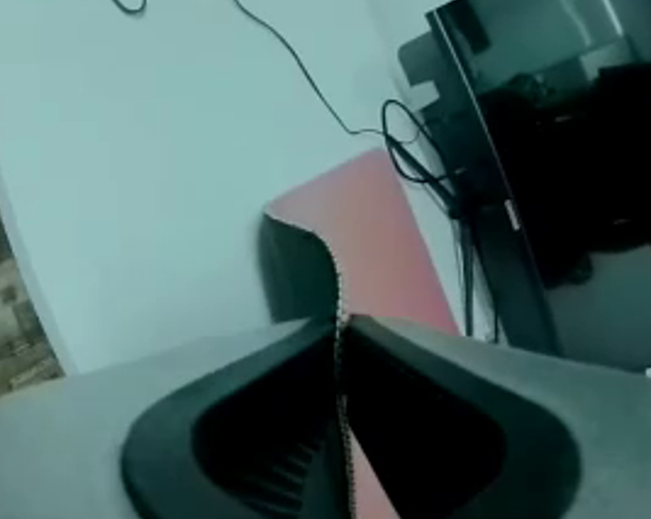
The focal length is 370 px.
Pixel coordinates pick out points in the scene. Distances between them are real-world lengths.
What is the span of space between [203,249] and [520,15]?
0.473 metres

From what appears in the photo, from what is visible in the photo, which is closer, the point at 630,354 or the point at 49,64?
the point at 49,64

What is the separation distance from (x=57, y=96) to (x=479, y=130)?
18.87 inches

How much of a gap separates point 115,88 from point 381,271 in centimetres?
27.7

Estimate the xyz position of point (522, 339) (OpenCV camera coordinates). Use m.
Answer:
(0.369, 0.170, 0.678)

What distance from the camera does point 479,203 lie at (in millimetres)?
588

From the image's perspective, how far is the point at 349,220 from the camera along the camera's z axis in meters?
0.337

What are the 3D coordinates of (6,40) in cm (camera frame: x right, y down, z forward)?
(-15.0, -8.7, 11.8)

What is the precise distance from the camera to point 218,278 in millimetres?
211

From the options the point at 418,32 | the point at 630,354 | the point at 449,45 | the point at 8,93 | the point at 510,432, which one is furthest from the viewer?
the point at 418,32

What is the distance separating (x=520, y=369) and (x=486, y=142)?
18.18 inches

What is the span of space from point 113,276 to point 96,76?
102mm

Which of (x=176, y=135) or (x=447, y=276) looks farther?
(x=447, y=276)

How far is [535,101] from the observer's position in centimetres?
41.1

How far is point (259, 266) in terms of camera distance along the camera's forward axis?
24.0cm

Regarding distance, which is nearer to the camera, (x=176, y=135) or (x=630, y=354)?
(x=176, y=135)

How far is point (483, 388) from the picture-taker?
2.89 inches

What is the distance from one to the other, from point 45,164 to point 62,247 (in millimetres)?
37

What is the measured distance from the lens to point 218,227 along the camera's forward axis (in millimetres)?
216

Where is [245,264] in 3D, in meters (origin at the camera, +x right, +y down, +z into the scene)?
(-0.049, 0.004, 0.230)

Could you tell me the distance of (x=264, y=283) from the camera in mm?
239

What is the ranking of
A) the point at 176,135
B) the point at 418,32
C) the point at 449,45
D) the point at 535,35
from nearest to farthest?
1. the point at 176,135
2. the point at 535,35
3. the point at 449,45
4. the point at 418,32

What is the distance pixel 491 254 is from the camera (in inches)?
24.95
